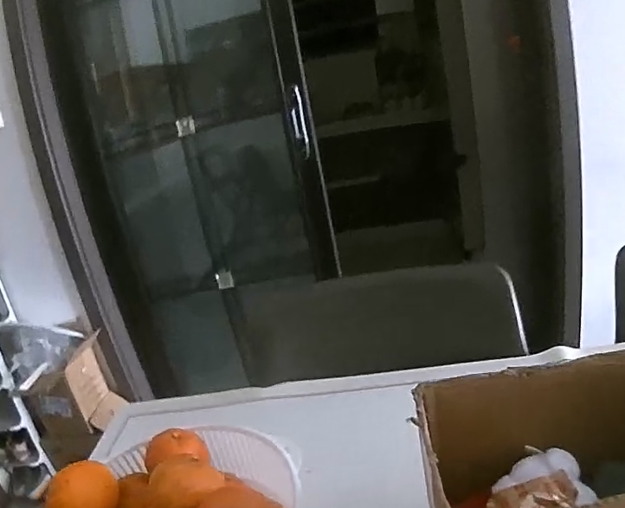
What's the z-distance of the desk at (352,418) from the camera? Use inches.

24.3

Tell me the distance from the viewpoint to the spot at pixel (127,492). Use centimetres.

46.4

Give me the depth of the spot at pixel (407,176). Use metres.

1.842

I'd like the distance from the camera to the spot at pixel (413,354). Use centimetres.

69.5

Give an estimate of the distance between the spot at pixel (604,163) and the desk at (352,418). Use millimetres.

1147

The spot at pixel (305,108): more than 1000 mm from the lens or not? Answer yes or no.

yes

